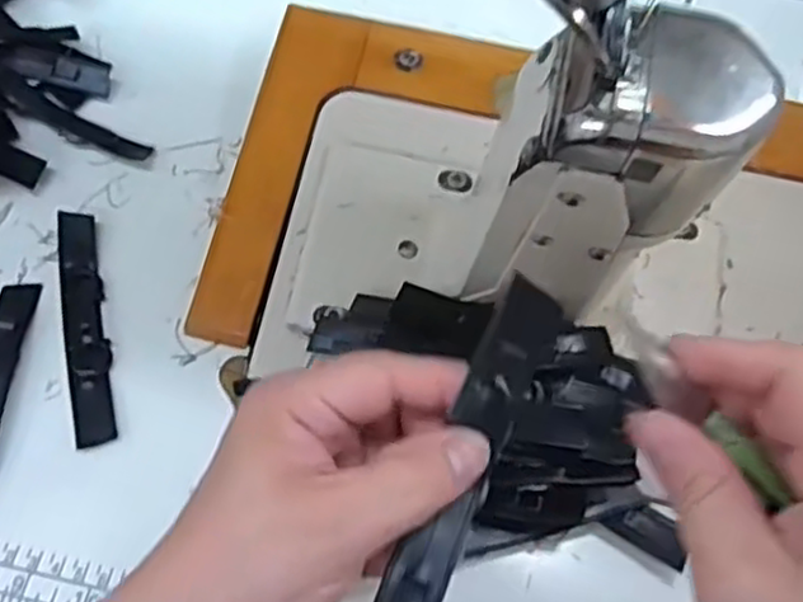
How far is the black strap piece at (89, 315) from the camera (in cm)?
40.5
